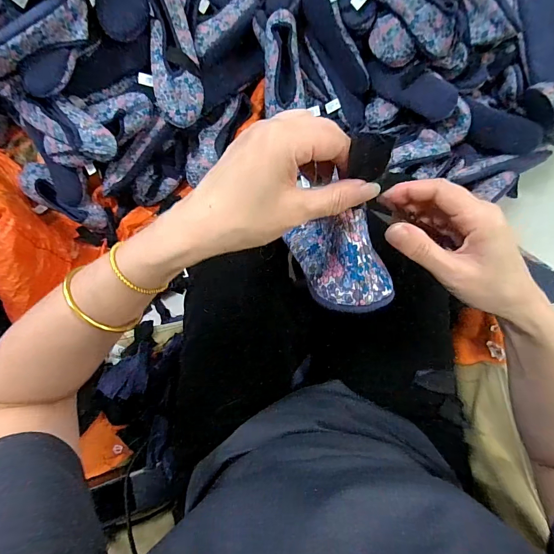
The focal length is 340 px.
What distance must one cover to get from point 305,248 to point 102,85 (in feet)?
2.40

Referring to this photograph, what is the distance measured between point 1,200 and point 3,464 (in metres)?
0.63

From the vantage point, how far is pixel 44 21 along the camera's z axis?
610 mm

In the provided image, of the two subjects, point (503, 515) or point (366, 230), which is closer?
point (366, 230)

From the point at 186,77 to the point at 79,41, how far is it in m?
0.20

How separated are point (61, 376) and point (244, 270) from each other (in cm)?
28.3

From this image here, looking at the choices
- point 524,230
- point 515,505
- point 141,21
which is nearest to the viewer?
point 515,505

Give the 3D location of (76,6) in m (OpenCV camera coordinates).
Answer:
(-0.362, -0.484, 0.618)

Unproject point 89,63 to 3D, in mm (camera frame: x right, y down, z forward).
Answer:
(-396, -448, 720)

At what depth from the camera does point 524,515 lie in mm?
375

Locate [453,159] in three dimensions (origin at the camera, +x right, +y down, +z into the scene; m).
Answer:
(0.369, -0.244, 0.735)

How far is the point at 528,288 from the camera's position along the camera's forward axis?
252 mm

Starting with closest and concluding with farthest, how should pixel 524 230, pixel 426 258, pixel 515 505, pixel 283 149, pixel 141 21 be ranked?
pixel 283 149, pixel 426 258, pixel 515 505, pixel 141 21, pixel 524 230

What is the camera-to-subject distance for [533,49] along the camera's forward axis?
747 mm

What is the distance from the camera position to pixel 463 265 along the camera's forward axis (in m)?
0.25

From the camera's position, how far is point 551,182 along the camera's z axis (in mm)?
947

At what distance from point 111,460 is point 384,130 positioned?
0.85 meters

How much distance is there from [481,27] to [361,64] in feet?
0.73

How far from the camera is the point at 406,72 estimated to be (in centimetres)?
73.4

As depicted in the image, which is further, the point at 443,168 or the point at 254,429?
the point at 443,168

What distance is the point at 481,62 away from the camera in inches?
29.69

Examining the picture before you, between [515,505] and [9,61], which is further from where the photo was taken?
[9,61]

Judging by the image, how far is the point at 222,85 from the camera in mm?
804
